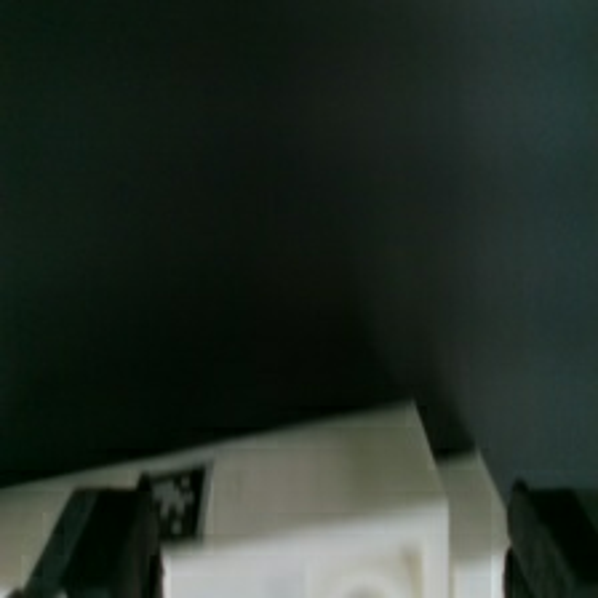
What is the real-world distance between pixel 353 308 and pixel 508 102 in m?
0.060

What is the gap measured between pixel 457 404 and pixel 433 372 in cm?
1.2

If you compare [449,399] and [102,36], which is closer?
[102,36]

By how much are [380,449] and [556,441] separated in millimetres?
69

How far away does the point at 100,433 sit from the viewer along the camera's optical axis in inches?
5.64

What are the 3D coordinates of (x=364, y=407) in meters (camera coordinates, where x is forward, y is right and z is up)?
(0.148, 0.021, -0.022)

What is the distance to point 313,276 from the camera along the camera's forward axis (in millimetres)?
138

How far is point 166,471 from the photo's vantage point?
0.141 metres

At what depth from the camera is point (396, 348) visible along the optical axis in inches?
5.69

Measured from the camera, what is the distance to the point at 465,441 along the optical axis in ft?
0.500

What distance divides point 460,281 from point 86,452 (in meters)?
0.131

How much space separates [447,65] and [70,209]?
0.387 feet

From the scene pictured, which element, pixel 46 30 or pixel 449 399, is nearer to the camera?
pixel 46 30

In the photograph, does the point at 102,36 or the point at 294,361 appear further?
the point at 294,361

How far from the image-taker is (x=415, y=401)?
0.148m

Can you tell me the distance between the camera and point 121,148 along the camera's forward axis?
12.7 centimetres

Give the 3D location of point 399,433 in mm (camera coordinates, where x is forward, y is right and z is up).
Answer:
(142, 32, -26)

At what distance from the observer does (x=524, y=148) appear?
0.136 m

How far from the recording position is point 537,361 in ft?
0.488

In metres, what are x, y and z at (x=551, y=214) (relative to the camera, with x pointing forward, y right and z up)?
(0.140, 0.082, 0.015)

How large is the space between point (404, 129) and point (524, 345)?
6.2 centimetres
